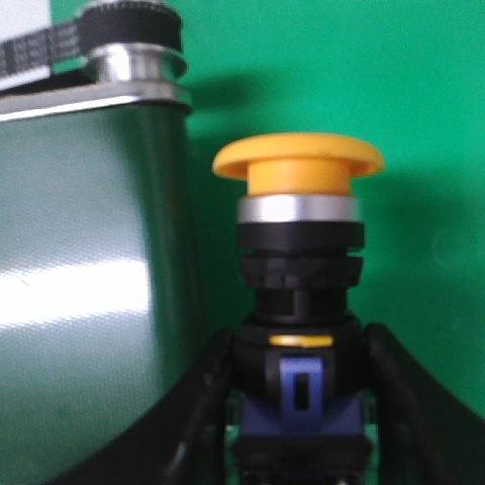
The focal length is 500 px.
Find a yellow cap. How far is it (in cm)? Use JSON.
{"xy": [277, 162], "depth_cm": 10.1}
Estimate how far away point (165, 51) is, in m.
0.137
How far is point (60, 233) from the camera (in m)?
0.129
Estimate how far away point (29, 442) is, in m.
0.126
